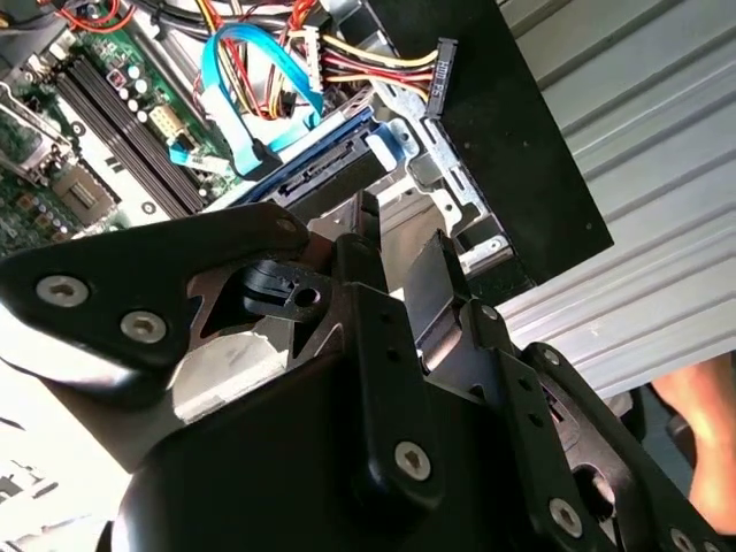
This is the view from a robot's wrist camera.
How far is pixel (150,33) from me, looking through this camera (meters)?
0.310 m

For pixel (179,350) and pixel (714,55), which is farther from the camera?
pixel (714,55)

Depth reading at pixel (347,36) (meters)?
0.162 m

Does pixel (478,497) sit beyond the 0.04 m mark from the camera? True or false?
true

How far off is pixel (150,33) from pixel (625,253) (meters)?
0.396 m

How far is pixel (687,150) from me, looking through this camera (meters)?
0.331 m

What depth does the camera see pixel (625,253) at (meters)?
0.372 m

